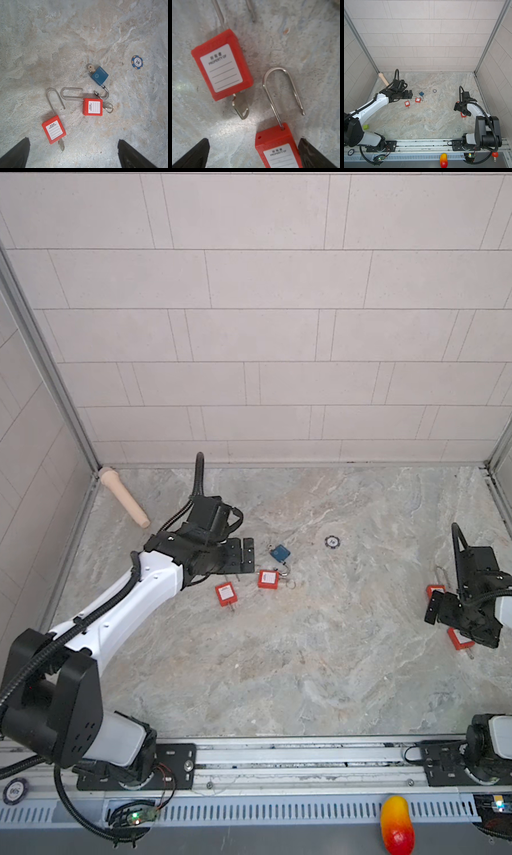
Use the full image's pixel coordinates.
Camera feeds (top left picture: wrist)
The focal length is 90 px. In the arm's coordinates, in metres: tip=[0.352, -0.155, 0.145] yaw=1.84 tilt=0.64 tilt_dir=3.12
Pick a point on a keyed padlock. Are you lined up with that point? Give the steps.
Keyed padlock: pixel (54, 129)
Where the gripper would land if lowered straight down: (61, 121)
Error right in the image ≈ -0.017 m
Error up in the image ≈ -0.015 m
Image right, in the arm's axes = (cos(yaw), sin(yaw)) = (cos(1.84), sin(1.84)) = (-0.266, 0.964)
Image up, in the arm's axes = (-sin(yaw), cos(yaw)) = (-0.964, -0.266)
Move = error right × image right + error up × image up = -0.017 × (-0.266, 0.964) + (-0.015) × (-0.964, -0.266) = (0.019, -0.012) m
New position = tip + move = (0.352, -0.155) + (0.019, -0.012) = (0.371, -0.167) m
Length of the move = √(0.019² + (-0.012)²) = 0.022 m
Lined up (within 0.02 m)? 0.022 ≥ 0.02, so no
